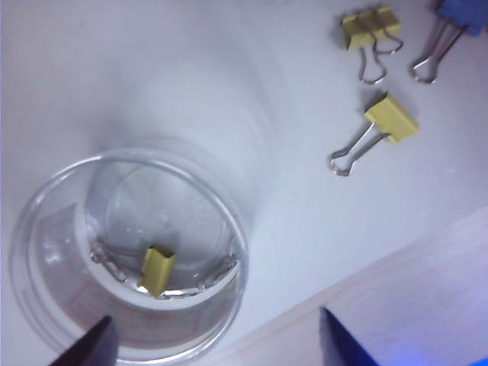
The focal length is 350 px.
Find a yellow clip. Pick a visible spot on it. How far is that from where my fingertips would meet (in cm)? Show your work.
Where the fingertips would meet: at (216, 322), depth ≈ 9.5 cm
Yellow clip: at (158, 261), depth ≈ 20.2 cm
Forward = object depth - fingertip depth = 20.2 - 9.5 = 10.7 cm
Right of the fingertips ≈ -4.5 cm
Down from the fingertips ≈ 0.7 cm
Distance = √(forward² + right² + down²) = √(10.7² + (-4.5)² + 0.7²) = 11.6 cm
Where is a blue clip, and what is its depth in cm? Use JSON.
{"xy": [465, 13], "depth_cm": 17.5}
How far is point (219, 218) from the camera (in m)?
0.206
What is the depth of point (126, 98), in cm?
19.2
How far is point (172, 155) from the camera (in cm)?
19.8
